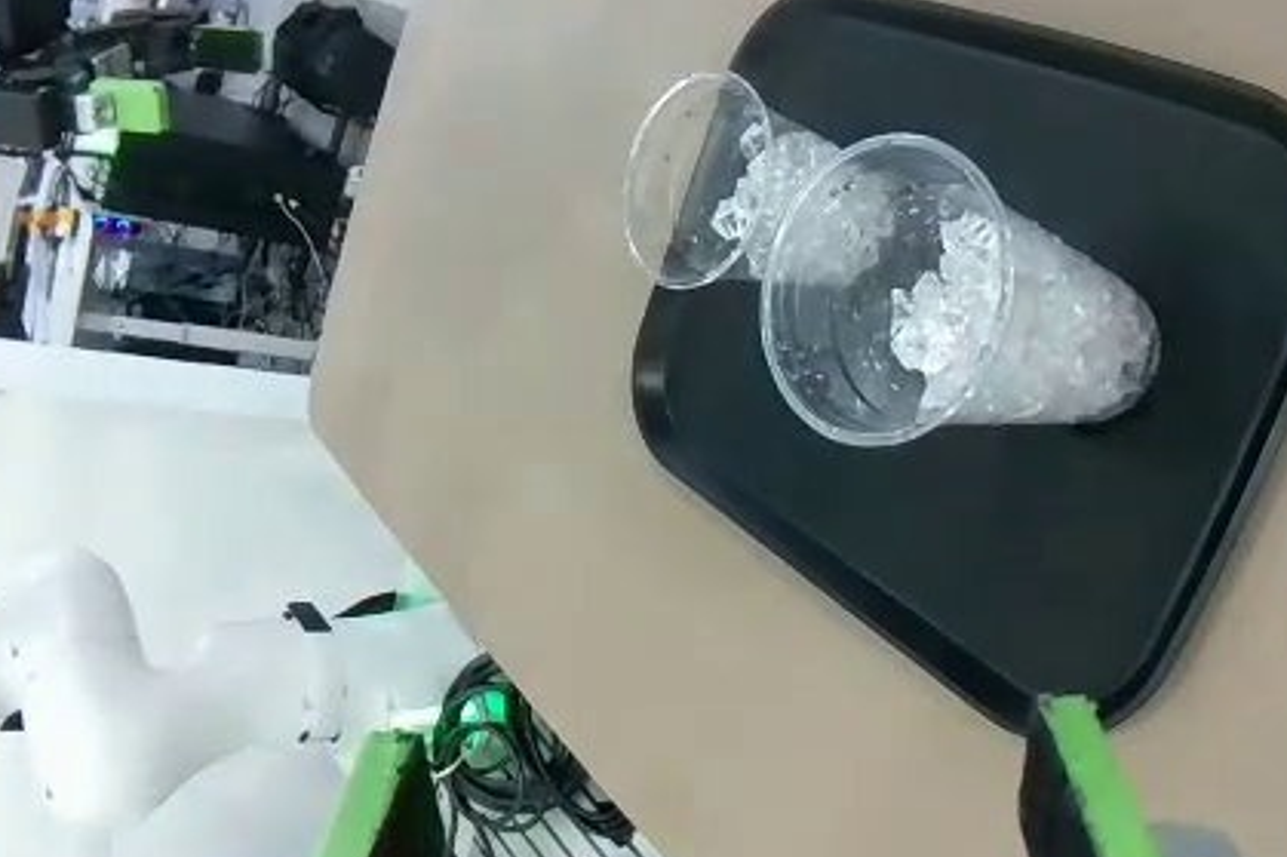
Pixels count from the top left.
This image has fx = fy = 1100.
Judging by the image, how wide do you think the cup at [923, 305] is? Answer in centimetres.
My estimate is 8.0cm.
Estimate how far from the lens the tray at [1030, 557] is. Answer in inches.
It's 16.7in away.
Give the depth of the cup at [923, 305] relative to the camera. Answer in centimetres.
Roughly 36.3cm from the viewpoint.
